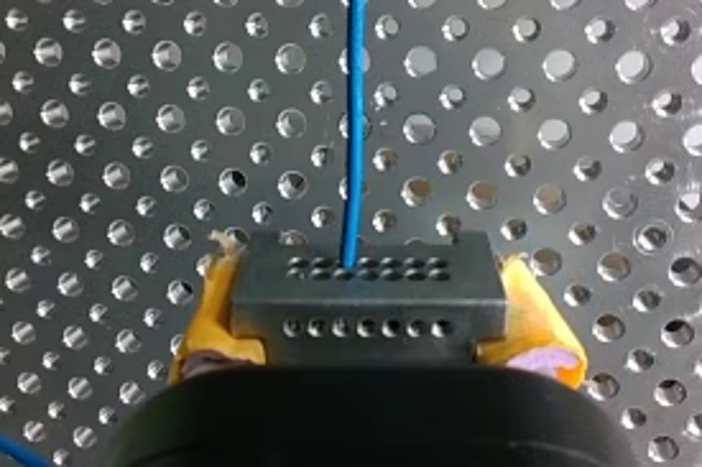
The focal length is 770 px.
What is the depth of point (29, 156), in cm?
25.9
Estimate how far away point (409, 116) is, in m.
0.23
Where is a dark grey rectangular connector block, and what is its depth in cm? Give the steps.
Location: (402, 310)
Endpoints: (233, 298), (504, 298)
Span in the image = 504 - 233 = 271 px
True span ≈ 4.0 cm
Depth = focal length × true span / span in the image = 770 × 4.0 / 271 = 11.4 cm
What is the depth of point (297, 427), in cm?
7.6
